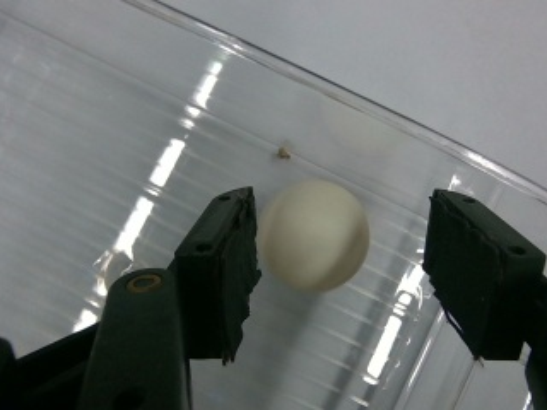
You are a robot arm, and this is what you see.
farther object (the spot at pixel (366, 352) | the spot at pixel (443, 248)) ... the spot at pixel (366, 352)
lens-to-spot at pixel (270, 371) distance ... 6.1 inches
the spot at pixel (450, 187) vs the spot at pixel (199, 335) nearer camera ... the spot at pixel (199, 335)
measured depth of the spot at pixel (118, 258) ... 6.4 inches
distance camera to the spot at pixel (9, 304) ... 6.4 inches
